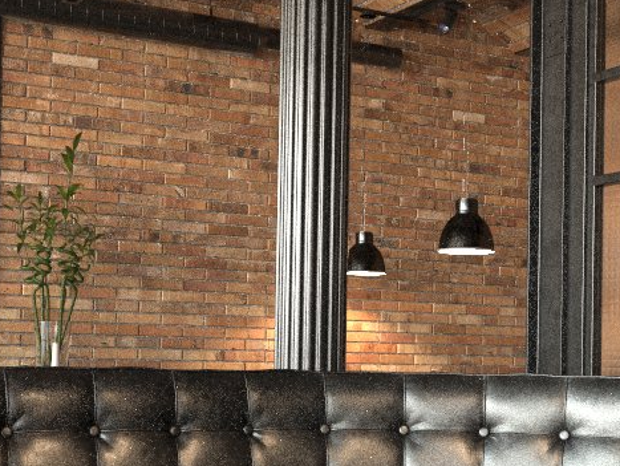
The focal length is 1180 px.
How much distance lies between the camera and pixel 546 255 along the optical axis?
3601 millimetres

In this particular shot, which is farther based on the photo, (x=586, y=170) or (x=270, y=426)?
(x=586, y=170)

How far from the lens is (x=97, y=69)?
23.6 ft

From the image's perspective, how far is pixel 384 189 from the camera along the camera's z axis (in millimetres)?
8081

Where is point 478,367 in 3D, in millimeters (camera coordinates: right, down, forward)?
(1202, 955, 8329)

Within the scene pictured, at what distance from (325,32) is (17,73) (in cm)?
409

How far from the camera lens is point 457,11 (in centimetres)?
733

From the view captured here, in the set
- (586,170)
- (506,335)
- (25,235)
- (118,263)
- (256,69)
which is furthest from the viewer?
(506,335)

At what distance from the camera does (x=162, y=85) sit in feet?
24.2

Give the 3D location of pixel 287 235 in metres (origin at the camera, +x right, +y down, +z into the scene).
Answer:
(-0.06, 0.01, 3.22)

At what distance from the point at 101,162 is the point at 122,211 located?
0.32 meters

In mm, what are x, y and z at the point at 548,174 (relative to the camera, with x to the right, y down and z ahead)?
(731, -177, 3622)

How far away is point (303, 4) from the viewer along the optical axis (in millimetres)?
3272

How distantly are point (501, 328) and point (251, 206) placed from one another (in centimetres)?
213

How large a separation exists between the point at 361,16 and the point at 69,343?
2.74 m

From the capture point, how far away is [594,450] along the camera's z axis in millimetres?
2501

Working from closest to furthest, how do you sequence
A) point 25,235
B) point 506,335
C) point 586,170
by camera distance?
point 586,170, point 25,235, point 506,335

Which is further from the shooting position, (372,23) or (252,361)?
(372,23)

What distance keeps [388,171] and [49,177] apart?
92.3 inches

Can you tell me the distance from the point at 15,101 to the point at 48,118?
0.21 metres

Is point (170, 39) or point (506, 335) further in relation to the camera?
point (506, 335)

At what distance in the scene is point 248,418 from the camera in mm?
2585

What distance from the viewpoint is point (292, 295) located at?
320 centimetres
